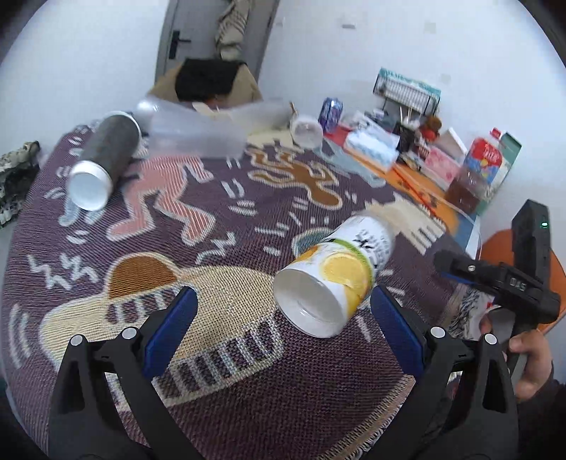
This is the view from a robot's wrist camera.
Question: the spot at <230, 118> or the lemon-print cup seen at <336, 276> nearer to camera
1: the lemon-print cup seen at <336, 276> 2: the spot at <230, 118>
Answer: 1

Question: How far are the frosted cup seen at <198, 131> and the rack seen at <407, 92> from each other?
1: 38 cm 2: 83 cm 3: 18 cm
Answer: 2

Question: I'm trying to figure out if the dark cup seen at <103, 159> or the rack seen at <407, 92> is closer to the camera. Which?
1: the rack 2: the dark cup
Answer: 2

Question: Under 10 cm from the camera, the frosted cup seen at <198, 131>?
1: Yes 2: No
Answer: 2

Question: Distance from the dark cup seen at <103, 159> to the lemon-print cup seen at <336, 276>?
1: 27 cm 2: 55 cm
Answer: 1

